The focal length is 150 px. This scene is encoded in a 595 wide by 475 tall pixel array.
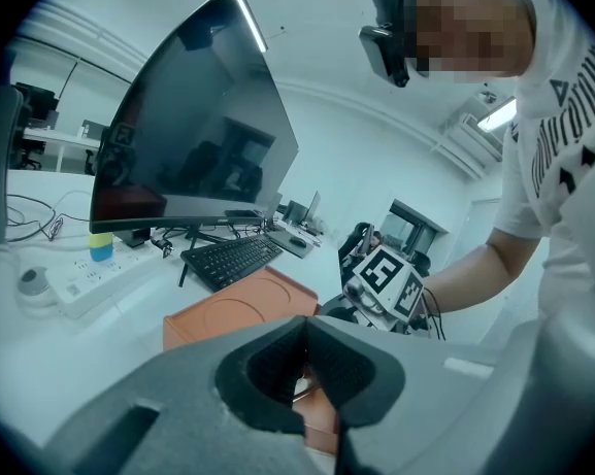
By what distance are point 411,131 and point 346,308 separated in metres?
2.87

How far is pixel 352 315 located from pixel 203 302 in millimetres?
208

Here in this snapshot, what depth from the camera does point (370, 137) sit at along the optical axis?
2218mm

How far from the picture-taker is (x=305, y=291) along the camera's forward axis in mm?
334

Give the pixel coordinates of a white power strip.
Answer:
[83,286]

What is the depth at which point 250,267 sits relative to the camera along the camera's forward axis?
0.44 metres

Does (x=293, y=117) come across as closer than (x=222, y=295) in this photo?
No

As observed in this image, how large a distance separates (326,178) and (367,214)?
0.89 metres

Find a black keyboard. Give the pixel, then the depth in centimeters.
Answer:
[227,260], 39.8 centimeters

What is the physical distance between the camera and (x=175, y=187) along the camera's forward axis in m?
0.23

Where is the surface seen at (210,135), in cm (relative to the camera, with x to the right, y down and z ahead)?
(-16.0, -18.8, 24.0)

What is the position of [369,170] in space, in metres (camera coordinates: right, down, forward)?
(1.162, -1.101, 2.282)

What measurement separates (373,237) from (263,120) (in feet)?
7.49

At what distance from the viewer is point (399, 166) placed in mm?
2162

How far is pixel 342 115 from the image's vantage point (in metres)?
2.28

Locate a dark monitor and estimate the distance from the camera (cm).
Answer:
(192, 126), 19.4 cm

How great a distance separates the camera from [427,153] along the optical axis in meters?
2.01

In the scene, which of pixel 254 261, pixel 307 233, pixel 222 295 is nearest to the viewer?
pixel 222 295

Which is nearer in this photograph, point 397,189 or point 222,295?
point 222,295

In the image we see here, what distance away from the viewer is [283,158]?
57.0 centimetres
